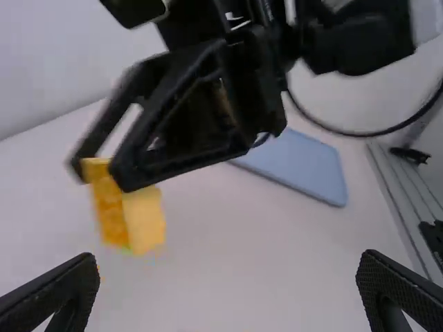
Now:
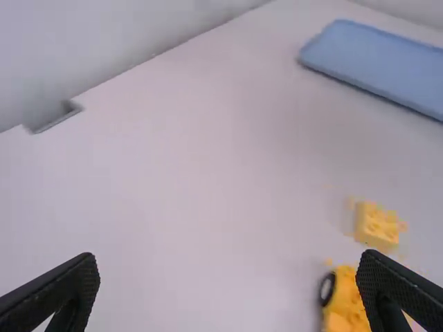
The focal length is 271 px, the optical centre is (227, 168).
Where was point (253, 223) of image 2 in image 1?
[127, 313]
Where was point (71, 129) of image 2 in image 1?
out of view
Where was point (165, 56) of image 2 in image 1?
[33, 136]
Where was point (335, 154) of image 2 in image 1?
[206, 227]
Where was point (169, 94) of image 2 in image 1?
[35, 179]
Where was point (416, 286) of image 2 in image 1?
on the gripper
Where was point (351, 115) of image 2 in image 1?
[219, 188]
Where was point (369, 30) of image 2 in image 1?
hidden
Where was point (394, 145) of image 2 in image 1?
[254, 212]
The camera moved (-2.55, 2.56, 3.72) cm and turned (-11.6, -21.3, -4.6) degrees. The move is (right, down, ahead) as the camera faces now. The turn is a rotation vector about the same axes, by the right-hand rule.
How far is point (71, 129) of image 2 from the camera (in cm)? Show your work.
Same point in image 1: out of view, so can't triangulate
Depth ≈ 31.7 cm
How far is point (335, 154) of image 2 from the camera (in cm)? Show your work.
Same point in image 1: (206, 227)
Lens distortion: small
Without the rotation = (206, 227) rotated by (11.6, 21.3, 4.6) degrees = (306, 174)
Disparity in x = 306 - 335 = -29 px
Pixels from centre = 306 - 227 = 79 px
Depth = (focal length * move right - pixels from centre * move ahead) / disparity = (271 * (-2.55) - 79 * 3.72) / (-29) = (-691.05 - 293.88) / (-29) = -984.93 / (-29) = 34.0 cm
